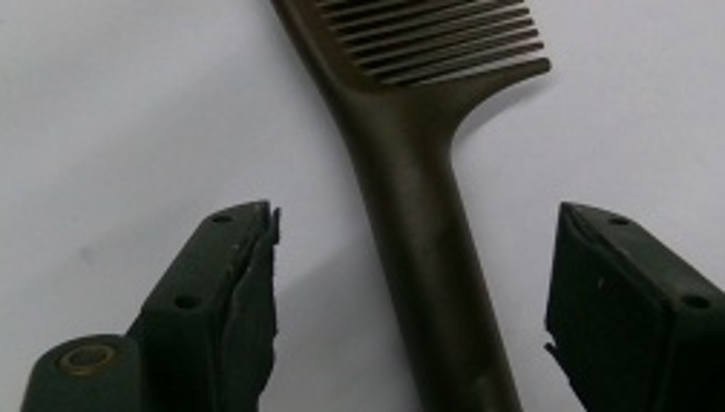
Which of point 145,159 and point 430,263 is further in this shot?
point 145,159

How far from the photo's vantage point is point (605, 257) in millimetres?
84

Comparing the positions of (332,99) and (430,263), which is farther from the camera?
(332,99)

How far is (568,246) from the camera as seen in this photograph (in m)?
0.093

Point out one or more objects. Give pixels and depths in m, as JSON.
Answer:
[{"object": "comb", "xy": [441, 280], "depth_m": 0.103}]

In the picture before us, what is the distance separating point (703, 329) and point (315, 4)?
0.311 feet

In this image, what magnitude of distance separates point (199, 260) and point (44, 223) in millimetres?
61

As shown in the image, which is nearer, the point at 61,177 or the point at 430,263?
the point at 430,263

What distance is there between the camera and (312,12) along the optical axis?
0.130 m

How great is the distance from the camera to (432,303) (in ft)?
0.336

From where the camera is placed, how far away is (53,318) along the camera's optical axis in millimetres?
125

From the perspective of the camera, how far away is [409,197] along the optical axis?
110 mm

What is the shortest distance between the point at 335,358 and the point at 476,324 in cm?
3.7

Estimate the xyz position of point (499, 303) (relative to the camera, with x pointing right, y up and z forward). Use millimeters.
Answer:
(28, -20, 128)

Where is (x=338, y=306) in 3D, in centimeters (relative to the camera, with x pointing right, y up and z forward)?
(-0.5, -2.1, 12.7)

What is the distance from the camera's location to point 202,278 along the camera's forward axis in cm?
7.8

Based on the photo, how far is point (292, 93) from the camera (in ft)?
0.429
